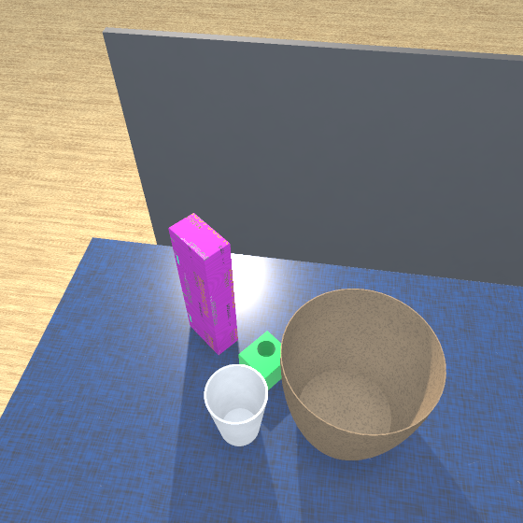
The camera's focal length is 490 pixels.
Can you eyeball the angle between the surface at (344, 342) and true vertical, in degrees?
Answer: 12
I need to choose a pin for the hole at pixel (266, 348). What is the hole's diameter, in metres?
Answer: 0.028
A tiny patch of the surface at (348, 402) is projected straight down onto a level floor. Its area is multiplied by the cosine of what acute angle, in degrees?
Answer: 0
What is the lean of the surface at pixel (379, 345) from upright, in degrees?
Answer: 11
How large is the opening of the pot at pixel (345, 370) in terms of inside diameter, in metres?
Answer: 0.196
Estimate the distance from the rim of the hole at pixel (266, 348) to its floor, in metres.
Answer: 0.045
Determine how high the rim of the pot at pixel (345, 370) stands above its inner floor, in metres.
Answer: 0.175
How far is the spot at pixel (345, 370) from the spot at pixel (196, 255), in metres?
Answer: 0.319
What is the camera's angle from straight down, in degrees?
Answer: 40
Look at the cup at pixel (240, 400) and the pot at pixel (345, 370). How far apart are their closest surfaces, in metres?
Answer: 0.020
